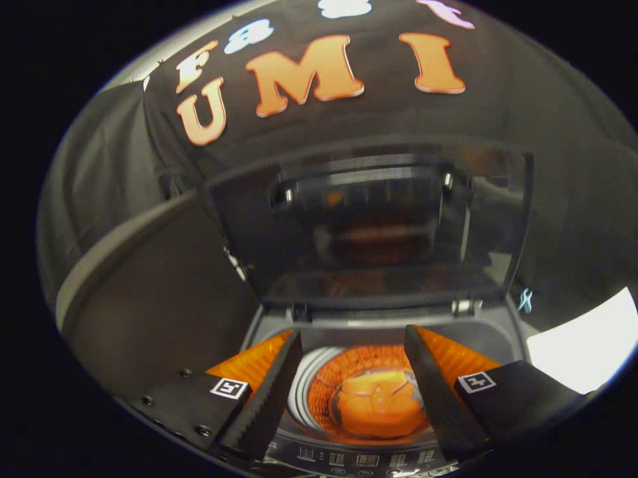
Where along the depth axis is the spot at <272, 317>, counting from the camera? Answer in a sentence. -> From the viewpoint of this photo, the spot at <272, 317> is 331 mm away.
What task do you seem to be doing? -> I seem to be reaching with my gripper for something orange inside an open, dark machine.
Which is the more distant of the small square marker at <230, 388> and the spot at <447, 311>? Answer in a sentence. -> Of the two, the small square marker at <230, 388> and the spot at <447, 311>, the farther is the spot at <447, 311>.
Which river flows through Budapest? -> The Danube
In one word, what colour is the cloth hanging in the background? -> Black
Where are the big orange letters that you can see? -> They are on the black cloth behind the machine with the raised lid.
